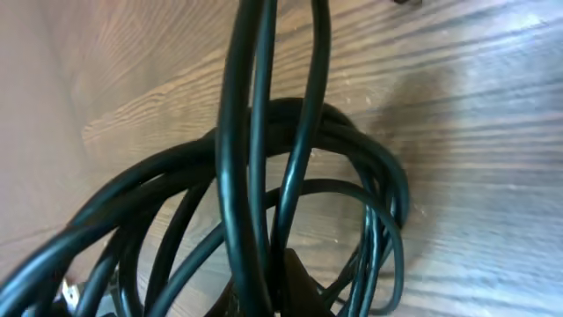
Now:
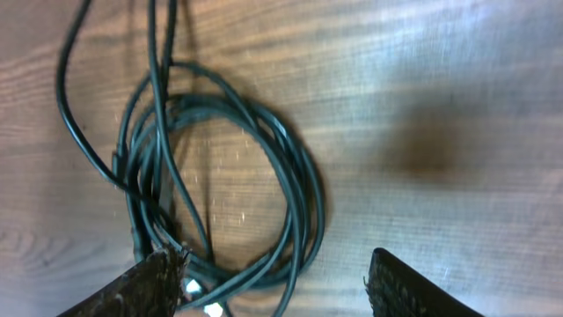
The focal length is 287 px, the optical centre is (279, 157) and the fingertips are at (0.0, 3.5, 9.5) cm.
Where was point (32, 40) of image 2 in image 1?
[206, 48]
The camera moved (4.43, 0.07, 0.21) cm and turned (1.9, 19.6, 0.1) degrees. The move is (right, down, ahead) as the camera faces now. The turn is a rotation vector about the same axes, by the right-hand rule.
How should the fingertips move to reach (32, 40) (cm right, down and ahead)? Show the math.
Same point in image 1: (206, 48)
Lens distortion: small
Without the rotation = (206, 48) rotated by (-1.9, -19.6, -0.1) degrees = (88, 42)
Parallax in x = 88 − 32 = 56 px
Pixels from centre = 88 − 279 = -191 px
Depth = (focal length × move right − pixels from centre × move ahead) ÷ parallax = (287 × 4.43 − (-191) × 0.21) ÷ 56 = (1271.41 − (-40.11)) ÷ 56 = 1311.52 ÷ 56 = 23.4 cm
Right of the camera ≈ -20.4 cm
Down from the camera ≈ -9.6 cm
From the fingertips = (right, down, depth) − fingertips = (-20.4, -9.6, 23.4) − (0.0, 3.5, 9.5) = (-20.4, -13.1, 13.9) cm
Between the fingers? no
